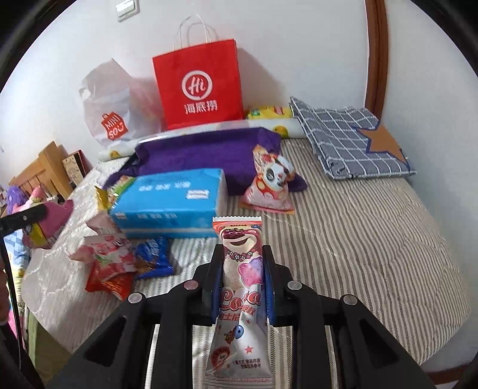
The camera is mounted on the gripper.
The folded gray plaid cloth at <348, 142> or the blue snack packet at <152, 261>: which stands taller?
The folded gray plaid cloth.

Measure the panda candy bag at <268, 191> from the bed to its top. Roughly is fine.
About 3 in.

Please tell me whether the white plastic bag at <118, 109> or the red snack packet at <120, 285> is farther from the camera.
The white plastic bag.

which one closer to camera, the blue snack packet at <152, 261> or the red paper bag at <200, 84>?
The blue snack packet.

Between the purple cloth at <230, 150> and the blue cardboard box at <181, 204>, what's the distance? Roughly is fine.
About 9 in.

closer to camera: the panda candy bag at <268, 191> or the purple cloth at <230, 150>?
The panda candy bag.

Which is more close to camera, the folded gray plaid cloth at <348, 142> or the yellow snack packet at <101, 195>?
The yellow snack packet.

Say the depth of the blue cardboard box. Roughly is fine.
About 8 in.

